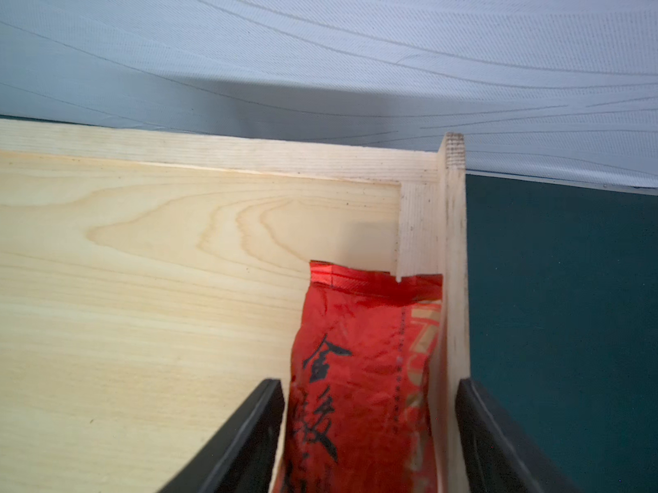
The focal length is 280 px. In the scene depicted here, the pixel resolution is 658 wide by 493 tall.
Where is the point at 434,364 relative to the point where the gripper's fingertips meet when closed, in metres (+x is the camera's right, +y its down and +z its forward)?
(0.028, -0.006, 0.008)

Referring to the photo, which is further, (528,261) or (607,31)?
(528,261)

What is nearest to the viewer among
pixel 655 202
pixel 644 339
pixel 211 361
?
pixel 211 361

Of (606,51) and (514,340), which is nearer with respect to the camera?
(606,51)

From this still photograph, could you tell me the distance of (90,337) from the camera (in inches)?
5.49

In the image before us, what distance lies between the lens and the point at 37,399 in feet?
0.44

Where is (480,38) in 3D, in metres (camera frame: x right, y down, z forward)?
(0.133, -0.170, 0.222)

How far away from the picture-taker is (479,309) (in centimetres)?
31.9

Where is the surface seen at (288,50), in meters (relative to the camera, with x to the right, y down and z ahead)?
(-0.038, -0.180, 0.275)

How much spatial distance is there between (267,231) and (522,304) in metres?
0.33

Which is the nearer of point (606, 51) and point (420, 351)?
point (420, 351)

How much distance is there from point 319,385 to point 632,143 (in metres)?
0.44

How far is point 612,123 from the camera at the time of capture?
26.6 cm

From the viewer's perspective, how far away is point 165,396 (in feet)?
0.42

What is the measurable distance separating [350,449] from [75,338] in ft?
0.43

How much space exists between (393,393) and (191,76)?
1.256ft

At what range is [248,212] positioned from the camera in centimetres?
14.8

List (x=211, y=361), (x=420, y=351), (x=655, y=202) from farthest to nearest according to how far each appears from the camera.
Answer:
(x=655, y=202)
(x=211, y=361)
(x=420, y=351)

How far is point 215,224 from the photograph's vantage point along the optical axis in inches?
5.83

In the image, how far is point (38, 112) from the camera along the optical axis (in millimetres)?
473

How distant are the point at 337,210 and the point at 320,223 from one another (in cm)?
1.1

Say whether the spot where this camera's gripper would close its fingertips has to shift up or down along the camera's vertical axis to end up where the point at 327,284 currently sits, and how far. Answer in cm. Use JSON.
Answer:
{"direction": "up", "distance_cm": 3.5}

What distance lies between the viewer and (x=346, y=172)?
145 mm

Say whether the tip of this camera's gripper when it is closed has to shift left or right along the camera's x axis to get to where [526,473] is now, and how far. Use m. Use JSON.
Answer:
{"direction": "right", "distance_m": 0.029}

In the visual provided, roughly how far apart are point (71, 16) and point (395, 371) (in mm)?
427

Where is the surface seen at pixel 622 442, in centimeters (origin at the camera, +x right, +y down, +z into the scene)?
(31.4, 19.7, 26.2)

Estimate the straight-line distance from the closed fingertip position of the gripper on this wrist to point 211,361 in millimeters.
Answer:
72
